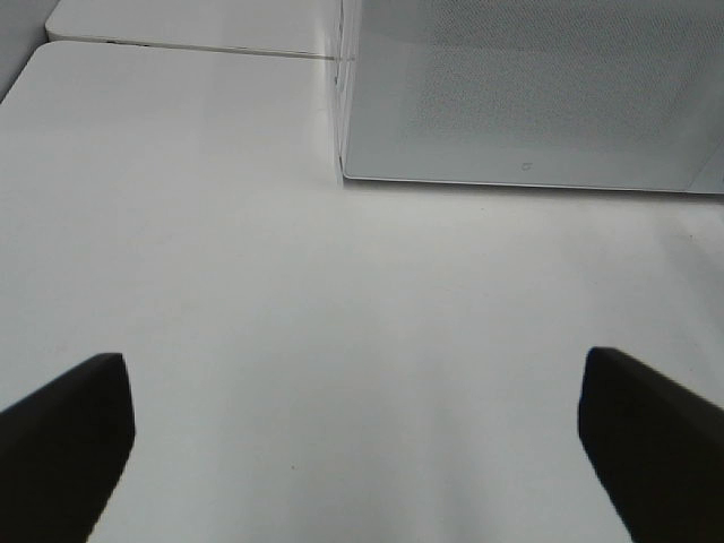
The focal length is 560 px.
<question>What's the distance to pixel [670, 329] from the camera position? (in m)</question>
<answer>0.449 metres</answer>
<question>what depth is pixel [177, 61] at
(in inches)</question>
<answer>25.9 inches</answer>
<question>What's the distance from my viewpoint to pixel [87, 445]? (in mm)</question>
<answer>102 millimetres</answer>
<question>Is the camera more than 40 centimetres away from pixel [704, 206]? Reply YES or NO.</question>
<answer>YES</answer>
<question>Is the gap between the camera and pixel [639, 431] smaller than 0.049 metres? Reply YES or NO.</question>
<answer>NO</answer>
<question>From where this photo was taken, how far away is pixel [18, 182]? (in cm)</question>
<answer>50.7 centimetres</answer>
